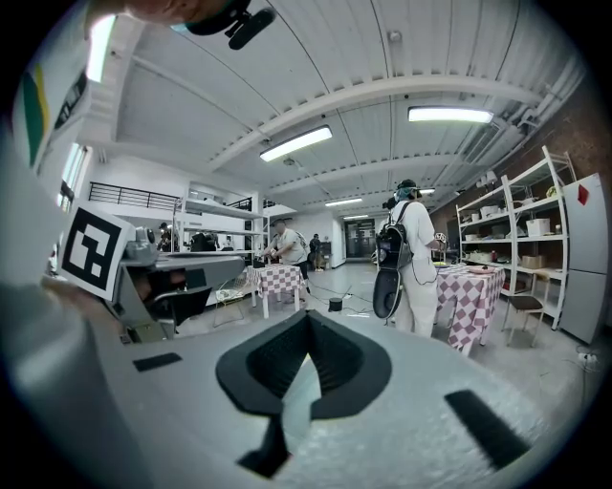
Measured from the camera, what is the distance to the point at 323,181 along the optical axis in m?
3.924

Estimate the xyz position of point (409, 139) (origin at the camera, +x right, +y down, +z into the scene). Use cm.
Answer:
(191.6, -188.2, 204.9)

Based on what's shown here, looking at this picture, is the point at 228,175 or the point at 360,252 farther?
the point at 360,252

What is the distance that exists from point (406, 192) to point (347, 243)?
503.1 centimetres

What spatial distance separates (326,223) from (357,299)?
11.590 feet

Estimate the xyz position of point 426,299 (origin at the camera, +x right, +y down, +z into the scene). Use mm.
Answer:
(961, 482, 919)

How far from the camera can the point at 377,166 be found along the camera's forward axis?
2951 millimetres

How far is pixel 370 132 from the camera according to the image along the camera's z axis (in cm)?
203.7

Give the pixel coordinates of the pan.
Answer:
[298,406]

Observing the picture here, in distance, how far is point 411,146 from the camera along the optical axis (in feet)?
7.273

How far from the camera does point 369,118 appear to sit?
1.734m

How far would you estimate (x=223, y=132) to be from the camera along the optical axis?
1871mm

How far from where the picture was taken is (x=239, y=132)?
193.8cm

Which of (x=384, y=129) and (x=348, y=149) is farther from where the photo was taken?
(x=348, y=149)

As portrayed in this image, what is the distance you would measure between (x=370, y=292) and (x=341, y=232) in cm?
357.8

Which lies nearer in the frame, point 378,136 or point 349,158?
point 378,136

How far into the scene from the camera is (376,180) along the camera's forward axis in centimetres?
386.4

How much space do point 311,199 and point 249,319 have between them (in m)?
4.606
